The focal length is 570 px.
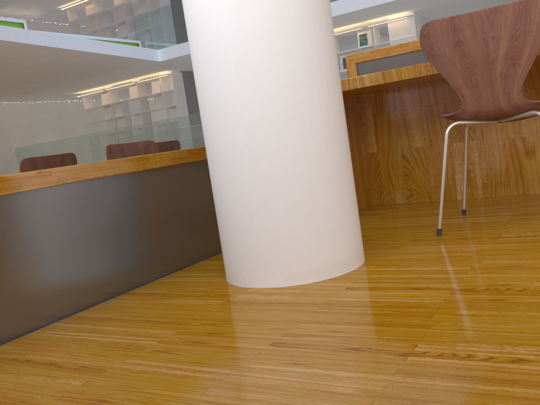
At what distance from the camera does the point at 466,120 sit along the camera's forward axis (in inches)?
73.3

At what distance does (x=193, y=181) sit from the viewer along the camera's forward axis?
6.94ft

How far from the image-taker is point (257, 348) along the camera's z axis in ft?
3.73

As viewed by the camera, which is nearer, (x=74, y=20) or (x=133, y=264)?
(x=133, y=264)

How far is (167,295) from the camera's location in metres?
1.67

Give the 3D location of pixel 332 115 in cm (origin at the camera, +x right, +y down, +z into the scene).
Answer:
(17, -24, 159)

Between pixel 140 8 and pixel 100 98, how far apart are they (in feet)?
12.2

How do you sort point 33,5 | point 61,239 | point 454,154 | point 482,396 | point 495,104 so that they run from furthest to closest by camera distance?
point 33,5 > point 454,154 > point 495,104 > point 61,239 > point 482,396

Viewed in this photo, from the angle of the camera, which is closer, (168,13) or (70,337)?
(70,337)

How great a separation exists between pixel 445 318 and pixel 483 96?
92 cm

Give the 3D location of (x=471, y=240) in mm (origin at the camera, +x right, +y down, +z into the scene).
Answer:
(626, 119, 1771)

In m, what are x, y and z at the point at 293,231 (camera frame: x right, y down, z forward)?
(0.06, 0.08, 1.55)

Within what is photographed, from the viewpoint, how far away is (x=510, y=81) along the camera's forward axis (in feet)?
5.70

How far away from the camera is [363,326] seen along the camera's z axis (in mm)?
1166

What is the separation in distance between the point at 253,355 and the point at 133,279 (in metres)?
0.83

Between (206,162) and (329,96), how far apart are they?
2.43 ft

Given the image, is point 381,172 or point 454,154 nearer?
point 454,154

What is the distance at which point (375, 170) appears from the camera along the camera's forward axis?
2.82m

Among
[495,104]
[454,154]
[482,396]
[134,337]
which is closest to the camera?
[482,396]

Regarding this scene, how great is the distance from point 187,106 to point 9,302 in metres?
11.5

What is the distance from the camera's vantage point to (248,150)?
1.54 metres

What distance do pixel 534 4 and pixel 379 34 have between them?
8831 mm

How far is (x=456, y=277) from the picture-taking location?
4.62 feet
